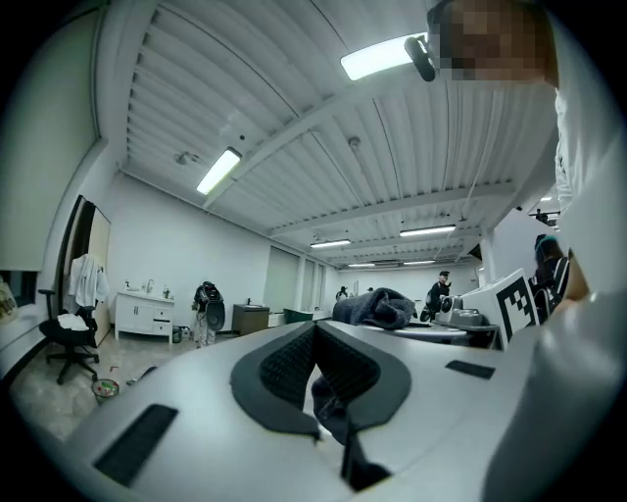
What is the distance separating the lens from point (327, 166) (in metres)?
1.907

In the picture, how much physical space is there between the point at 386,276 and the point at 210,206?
6493 mm

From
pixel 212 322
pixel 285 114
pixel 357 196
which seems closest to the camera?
pixel 285 114

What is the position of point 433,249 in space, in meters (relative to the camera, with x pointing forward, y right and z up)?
(4.538, 4.335, 0.020)

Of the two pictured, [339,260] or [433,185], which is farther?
[339,260]

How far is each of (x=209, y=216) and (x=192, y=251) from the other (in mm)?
909

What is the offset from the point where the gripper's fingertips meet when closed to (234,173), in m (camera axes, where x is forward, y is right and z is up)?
(1.718, -1.148, 1.158)

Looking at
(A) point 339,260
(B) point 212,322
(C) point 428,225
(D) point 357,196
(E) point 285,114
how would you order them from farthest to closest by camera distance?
(A) point 339,260, (C) point 428,225, (D) point 357,196, (B) point 212,322, (E) point 285,114

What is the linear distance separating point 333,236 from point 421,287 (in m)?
4.183

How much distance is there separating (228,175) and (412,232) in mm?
3663

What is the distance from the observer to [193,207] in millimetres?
2699

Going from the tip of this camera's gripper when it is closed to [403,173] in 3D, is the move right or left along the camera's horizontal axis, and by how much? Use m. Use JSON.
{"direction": "right", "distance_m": 1.293}

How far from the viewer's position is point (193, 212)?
8.856 feet

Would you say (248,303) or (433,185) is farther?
(248,303)

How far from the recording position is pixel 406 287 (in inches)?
210.92

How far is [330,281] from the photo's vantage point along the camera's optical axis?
5.971 metres

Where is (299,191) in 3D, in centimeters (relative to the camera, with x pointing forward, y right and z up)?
(251.1, -26.7, 103.7)

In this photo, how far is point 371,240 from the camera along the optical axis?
443.8cm

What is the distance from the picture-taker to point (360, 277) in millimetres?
6267

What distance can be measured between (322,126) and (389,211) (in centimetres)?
179.7

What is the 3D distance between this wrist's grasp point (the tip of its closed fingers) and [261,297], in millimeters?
4404

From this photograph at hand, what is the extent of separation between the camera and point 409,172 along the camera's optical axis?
70.39 inches

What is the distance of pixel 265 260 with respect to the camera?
169.92 inches

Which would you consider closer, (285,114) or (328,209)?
(285,114)

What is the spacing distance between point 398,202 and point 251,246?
3.715 metres

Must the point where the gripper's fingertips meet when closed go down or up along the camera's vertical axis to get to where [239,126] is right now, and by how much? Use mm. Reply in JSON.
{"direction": "up", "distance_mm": 1497}

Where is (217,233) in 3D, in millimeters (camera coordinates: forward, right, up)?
(3178, -2314, 391)
